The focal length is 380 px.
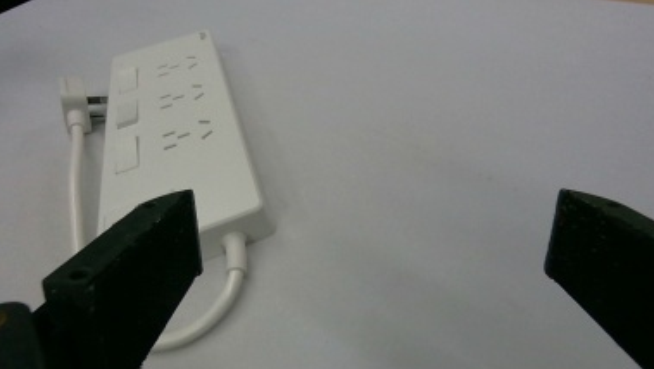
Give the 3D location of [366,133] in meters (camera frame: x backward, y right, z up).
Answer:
(-0.248, 0.026, 0.034)

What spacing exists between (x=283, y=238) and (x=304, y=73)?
0.512 ft

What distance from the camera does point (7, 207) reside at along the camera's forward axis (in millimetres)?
252

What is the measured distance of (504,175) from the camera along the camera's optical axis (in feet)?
0.687

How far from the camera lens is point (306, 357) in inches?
6.44

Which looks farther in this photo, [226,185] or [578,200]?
[226,185]

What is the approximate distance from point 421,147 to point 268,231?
0.350 feet

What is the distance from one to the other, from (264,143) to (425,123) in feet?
0.356

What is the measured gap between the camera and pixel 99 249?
69 mm

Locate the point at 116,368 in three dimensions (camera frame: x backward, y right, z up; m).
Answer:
(-0.065, -0.036, -0.031)

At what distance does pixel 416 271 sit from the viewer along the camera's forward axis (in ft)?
0.595

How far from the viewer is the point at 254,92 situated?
0.297 m

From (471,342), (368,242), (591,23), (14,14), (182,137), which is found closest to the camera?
(471,342)

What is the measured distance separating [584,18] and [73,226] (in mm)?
402

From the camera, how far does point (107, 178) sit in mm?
220

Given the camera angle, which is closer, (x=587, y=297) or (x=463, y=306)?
(x=587, y=297)

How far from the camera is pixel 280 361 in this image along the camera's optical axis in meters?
0.164

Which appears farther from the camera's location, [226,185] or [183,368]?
[226,185]

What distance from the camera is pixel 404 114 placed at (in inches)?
10.01

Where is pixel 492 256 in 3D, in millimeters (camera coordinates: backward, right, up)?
(-180, 80, -35)

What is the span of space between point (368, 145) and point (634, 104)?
0.561ft

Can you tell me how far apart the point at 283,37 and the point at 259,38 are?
0.076ft

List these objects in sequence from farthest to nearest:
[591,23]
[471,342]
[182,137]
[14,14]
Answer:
[14,14] → [591,23] → [182,137] → [471,342]
